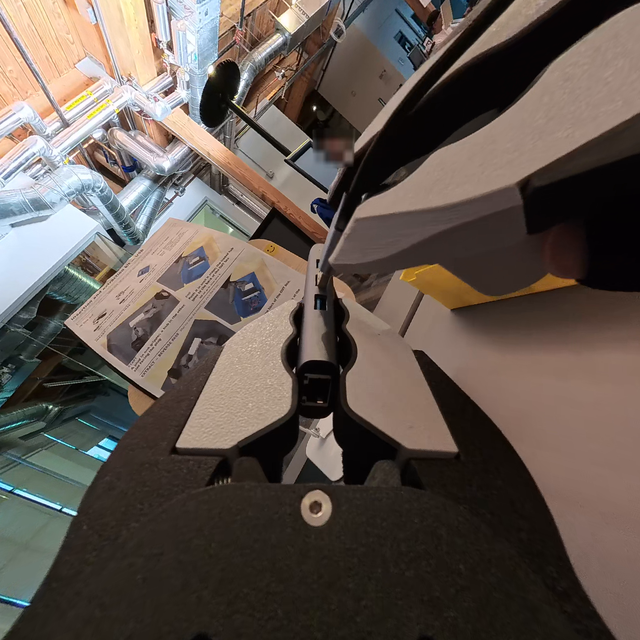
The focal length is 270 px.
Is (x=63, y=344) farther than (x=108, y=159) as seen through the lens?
Yes

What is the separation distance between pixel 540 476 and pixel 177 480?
0.283m

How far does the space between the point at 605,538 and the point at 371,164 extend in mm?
270

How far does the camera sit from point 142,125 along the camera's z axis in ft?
9.613

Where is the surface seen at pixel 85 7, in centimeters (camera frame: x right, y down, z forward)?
(-173.5, -231.4, 198.6)

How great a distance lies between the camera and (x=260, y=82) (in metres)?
4.659

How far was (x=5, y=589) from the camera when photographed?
8.649 ft

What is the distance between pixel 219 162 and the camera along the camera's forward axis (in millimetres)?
2818

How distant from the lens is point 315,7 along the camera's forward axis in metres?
3.868

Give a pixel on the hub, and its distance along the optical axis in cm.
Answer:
[316,349], 8.8 cm

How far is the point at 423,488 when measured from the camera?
57 mm

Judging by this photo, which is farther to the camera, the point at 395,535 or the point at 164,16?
the point at 164,16

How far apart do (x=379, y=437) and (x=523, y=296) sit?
1.230 feet

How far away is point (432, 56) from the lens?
9.0cm

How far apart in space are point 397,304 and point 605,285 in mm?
557

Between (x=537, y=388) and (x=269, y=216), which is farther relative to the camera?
(x=269, y=216)

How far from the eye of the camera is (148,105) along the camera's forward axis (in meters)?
2.363

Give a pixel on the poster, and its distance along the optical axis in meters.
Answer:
(180, 304), 0.439 meters

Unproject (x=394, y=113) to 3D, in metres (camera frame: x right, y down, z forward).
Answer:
(0.025, -0.068, 0.089)

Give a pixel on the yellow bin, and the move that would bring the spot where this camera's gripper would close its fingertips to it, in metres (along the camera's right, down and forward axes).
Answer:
(446, 287), offset (0.187, -0.039, 0.251)
